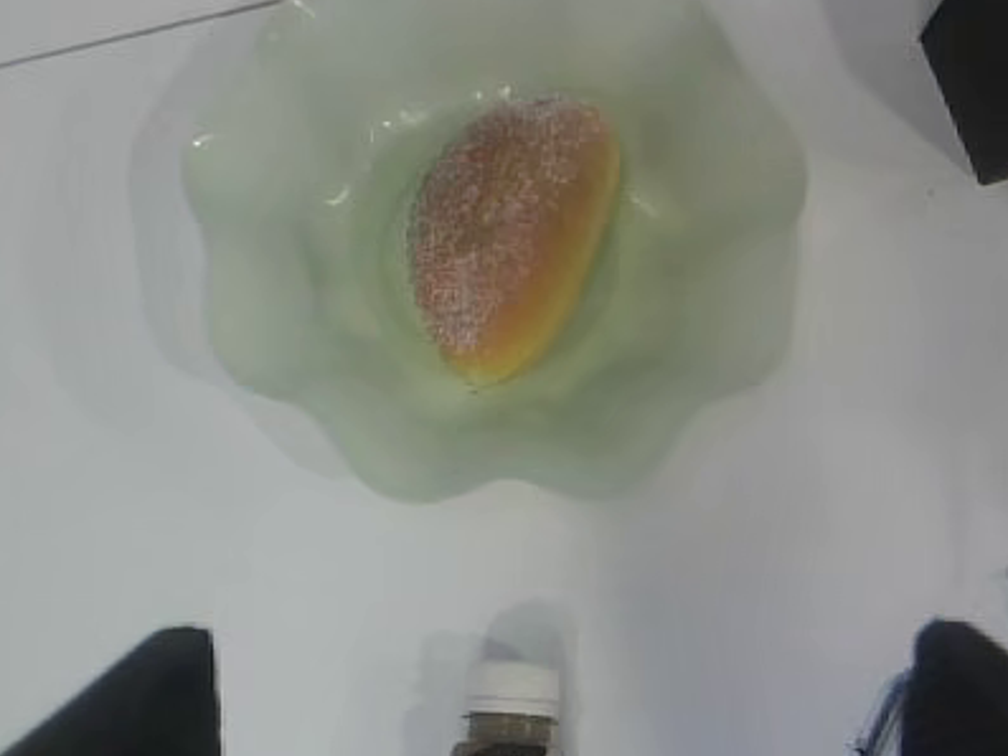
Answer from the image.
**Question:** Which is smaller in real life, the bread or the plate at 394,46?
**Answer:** the bread

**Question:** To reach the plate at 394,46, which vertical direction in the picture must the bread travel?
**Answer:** up

